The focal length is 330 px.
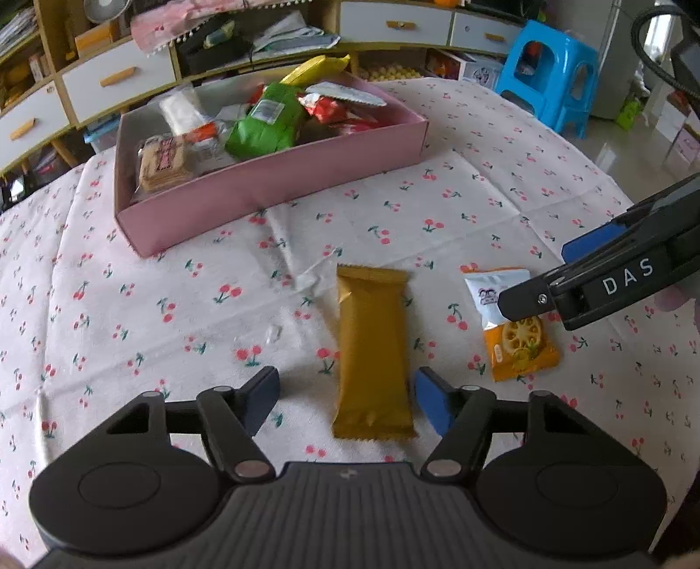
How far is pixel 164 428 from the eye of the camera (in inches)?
2.76

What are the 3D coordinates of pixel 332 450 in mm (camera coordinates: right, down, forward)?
(-7, 71, 139)

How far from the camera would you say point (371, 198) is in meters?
0.241

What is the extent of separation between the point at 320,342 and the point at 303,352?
0.010 metres

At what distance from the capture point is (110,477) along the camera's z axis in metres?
0.046

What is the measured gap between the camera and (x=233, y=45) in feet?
2.368

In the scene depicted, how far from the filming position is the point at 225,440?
0.069m

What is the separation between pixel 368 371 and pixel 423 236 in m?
0.113

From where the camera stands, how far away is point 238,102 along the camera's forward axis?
0.305m

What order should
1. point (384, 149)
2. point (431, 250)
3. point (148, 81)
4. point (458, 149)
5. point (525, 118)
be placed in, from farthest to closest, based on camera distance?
point (148, 81) → point (525, 118) → point (458, 149) → point (384, 149) → point (431, 250)

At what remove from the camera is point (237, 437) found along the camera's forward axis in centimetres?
7.1

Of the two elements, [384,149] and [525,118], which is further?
[525,118]

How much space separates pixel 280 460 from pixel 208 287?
0.361 feet

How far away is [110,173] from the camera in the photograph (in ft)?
0.856

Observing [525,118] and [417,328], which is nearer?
[417,328]

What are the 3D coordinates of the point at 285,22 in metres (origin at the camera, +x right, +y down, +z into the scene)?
(-0.202, -0.895, 0.761)

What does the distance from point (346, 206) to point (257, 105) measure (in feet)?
0.375

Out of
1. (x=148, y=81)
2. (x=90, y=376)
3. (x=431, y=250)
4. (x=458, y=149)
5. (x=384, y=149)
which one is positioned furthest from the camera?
(x=148, y=81)

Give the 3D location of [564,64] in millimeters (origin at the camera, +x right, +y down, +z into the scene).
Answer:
(794, -852, 749)

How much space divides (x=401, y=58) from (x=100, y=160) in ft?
4.642

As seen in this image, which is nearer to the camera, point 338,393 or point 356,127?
point 338,393

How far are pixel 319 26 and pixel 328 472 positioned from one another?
1.289m

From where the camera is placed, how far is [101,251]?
202mm
